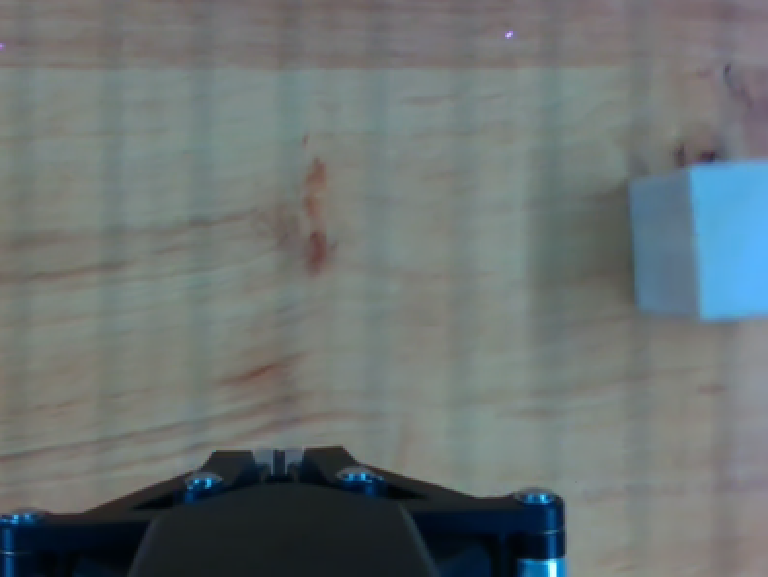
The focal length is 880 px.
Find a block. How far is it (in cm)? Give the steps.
Pixel: (735, 223)
Edge pixels: (731, 161), (740, 319)
Apparent span = sqrt((740 - 731)^2 + (319 - 161)^2) = 158 px
Physical span ≈ 6.1 cm
Distance = focal length * physical span / apparent span = 880 * 6.1 / 158 = 34.0 cm
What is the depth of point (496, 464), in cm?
40.0
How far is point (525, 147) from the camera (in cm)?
40.6
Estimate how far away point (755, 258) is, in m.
0.344
